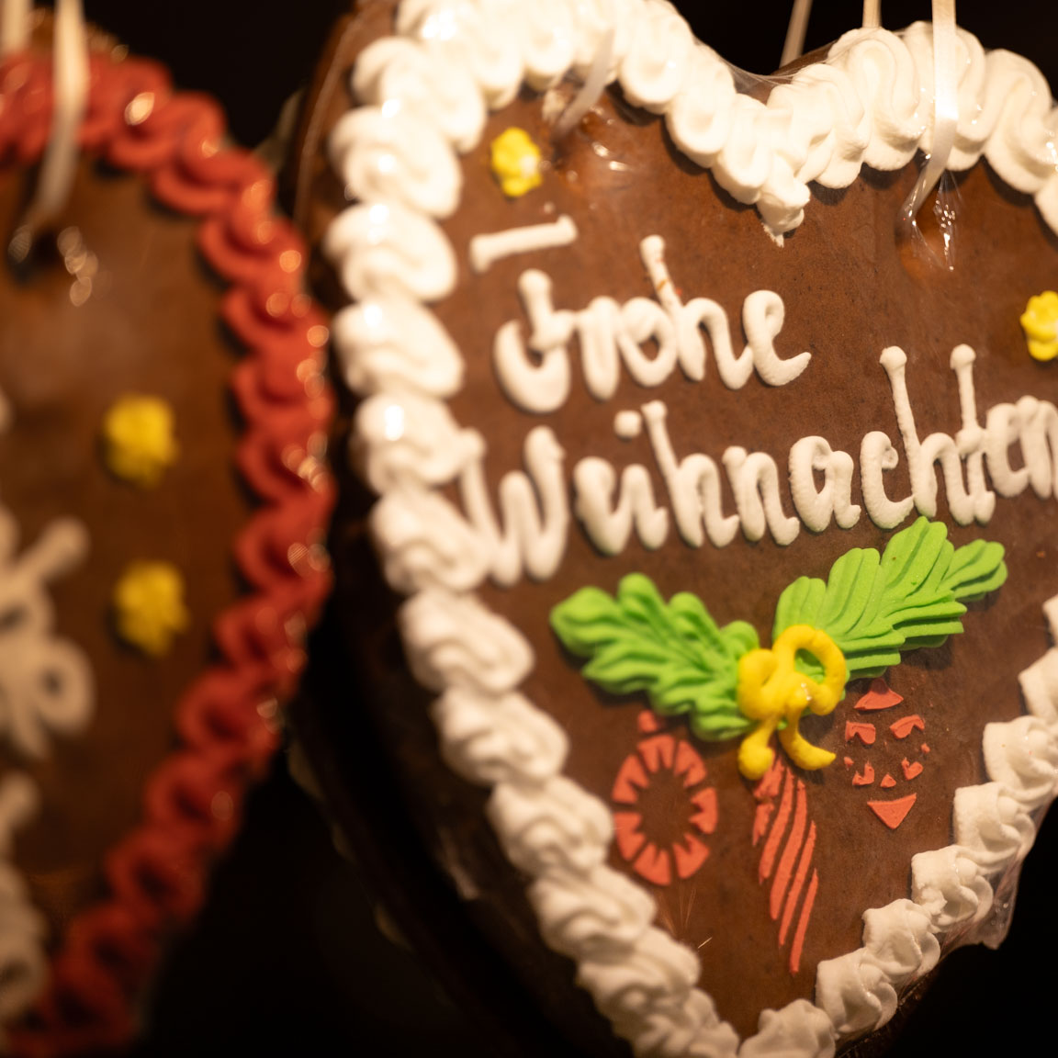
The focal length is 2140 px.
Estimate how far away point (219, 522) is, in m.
0.30
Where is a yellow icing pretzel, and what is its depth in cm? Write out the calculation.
Position in the image: (788, 697)
Edges: (758, 778), (810, 625)
Apparent size = √((810 − 758)² + (778 − 625)²) = 162 px
Physical size ≈ 2.6 cm
Distance from the camera = focal length × physical size ÷ apparent size = 2140 × 2.6 ÷ 162 = 34.3 cm
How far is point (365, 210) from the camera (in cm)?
31.1
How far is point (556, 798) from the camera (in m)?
0.32
